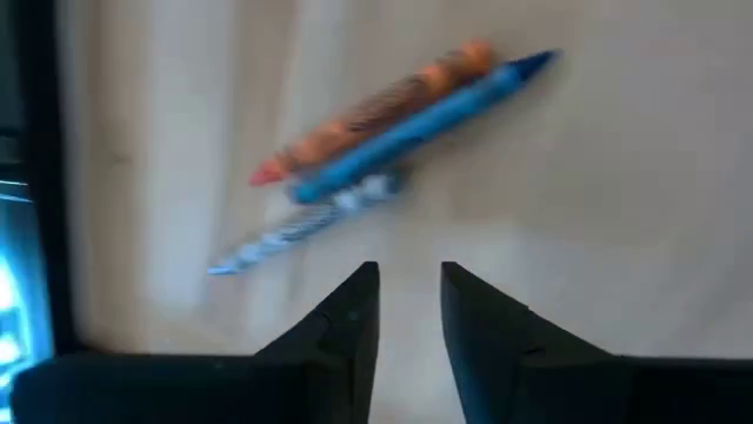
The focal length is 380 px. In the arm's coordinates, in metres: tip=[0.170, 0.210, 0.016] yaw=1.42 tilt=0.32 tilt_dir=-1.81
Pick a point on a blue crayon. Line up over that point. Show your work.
Blue crayon: pixel (508, 77)
Spot straight below the gripper: (432, 246)
Gap right in the picture ≈ 0.021 m
Gap up in the picture ≈ 0.056 m
Picture right, in the arm's axes = (cos(yaw), sin(yaw)) = (cos(1.42), sin(1.42)) = (0.150, 0.989)
Picture up, in the arm's axes = (-sin(yaw), cos(yaw)) = (-0.989, 0.150)
Move = gap right × picture right + gap up × picture up = 0.021 × (0.150, 0.989) + 0.056 × (-0.989, 0.150) = (-0.052, 0.029) m
Goal = tip + move = (0.170, 0.210) + (-0.052, 0.029) = (0.118, 0.239) m
Length of the move = √((-0.052)² + 0.029²) = 0.060 m
Already lined up (within 0.02 m)? 0.060 ≥ 0.02, so no
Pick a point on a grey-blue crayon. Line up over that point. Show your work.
Grey-blue crayon: pixel (380, 186)
Spot straight below the gripper: (432, 246)
Gap right in the picture ≈ -0.016 m
Gap up in the picture ≈ 0.022 m
Picture right, in the arm's axes = (cos(yaw), sin(yaw)) = (cos(1.42), sin(1.42)) = (0.150, 0.989)
Picture up, in the arm's axes = (-sin(yaw), cos(yaw)) = (-0.989, 0.150)
Move = gap right × picture right + gap up × picture up = -0.016 × (0.150, 0.989) + 0.022 × (-0.989, 0.150) = (-0.024, -0.013) m
Goal = tip + move = (0.170, 0.210) + (-0.024, -0.013) = (0.146, 0.197) m
Length of the move = √((-0.024)² + (-0.013)²) = 0.027 m
Already lined up (within 0.02 m)? 0.027 ≥ 0.02, so no
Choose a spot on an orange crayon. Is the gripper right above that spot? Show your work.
Orange crayon: pixel (464, 65)
Spot straight below the gripper: (432, 246)
Gap right in the picture ≈ 0.008 m
Gap up in the picture ≈ 0.060 m
Picture right, in the arm's axes = (cos(yaw), sin(yaw)) = (cos(1.42), sin(1.42)) = (0.150, 0.989)
Picture up, in the arm's axes = (-sin(yaw), cos(yaw)) = (-0.989, 0.150)
Move = gap right × picture right + gap up × picture up = 0.008 × (0.150, 0.989) + 0.060 × (-0.989, 0.150) = (-0.058, 0.017) m
Goal = tip + move = (0.170, 0.210) + (-0.058, 0.017) = (0.112, 0.227) m
Length of the move = √((-0.058)² + 0.017²) = 0.060 m
Lined up (within 0.02 m)? 0.060 ≥ 0.02, so no
